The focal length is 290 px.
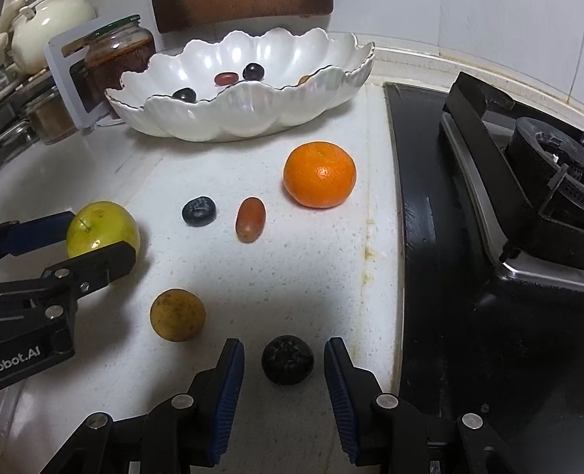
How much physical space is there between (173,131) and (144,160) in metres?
0.067

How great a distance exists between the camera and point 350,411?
72 millimetres

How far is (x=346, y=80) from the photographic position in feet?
0.701

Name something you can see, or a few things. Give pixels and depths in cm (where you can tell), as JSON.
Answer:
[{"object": "yellow-brown fruit", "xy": [177, 314], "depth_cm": 12.3}, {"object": "small dark berry", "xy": [288, 361], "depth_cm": 11.5}, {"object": "black gas stove", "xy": [542, 206]}]

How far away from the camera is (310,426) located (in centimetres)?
10.6

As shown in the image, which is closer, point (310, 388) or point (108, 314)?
point (310, 388)

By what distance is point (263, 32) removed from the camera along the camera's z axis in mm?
369

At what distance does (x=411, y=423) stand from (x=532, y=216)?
0.396 ft

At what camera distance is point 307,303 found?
14.6 cm

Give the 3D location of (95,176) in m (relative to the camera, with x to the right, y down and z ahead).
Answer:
(-0.205, -0.069, 0.255)

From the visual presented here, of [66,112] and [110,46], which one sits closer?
[110,46]

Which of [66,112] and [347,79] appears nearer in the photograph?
[347,79]

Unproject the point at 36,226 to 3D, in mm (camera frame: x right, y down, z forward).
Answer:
(-157, -12, 131)

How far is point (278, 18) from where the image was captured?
0.347 meters

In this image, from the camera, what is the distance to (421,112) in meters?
0.282

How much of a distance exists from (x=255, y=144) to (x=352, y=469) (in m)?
0.245

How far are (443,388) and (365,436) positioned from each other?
0.066 m

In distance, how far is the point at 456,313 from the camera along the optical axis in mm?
130
